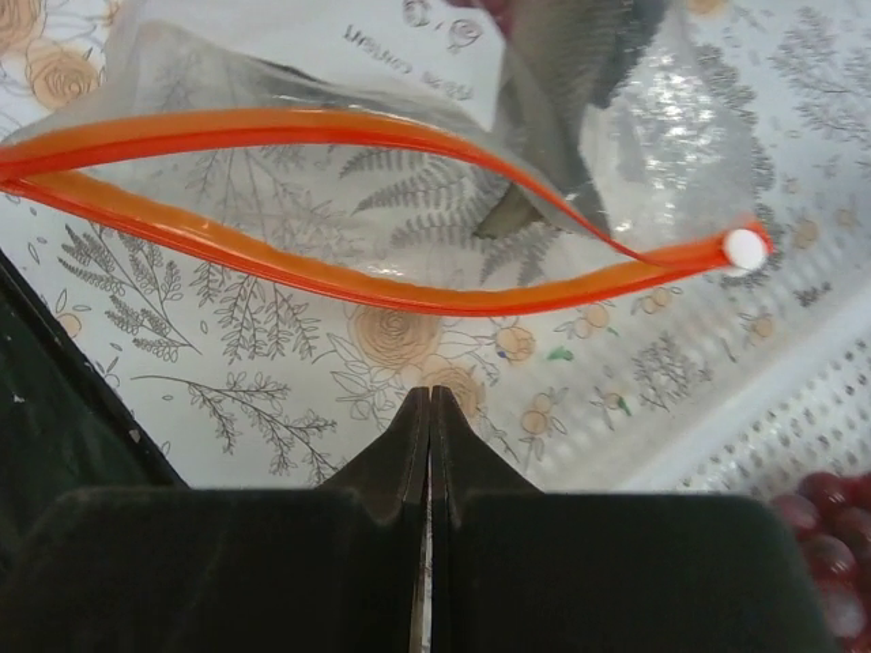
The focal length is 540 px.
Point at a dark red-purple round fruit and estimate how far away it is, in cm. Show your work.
Position in the image: (826, 490)
Opposite edges: (809, 475), (843, 507)
Apparent size = sqrt((843 - 809)^2 + (507 - 475)^2) = 47 px
Actual size ≈ 2.1 cm
Distance = focal length * actual size / apparent size = 540 * 2.1 / 47 = 24.1 cm
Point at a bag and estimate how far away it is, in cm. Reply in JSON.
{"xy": [403, 210], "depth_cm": 24.7}
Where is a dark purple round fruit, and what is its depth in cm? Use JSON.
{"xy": [796, 510], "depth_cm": 23.6}
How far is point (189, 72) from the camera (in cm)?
22.8
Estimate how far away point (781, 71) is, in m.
0.28
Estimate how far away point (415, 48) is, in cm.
24.6
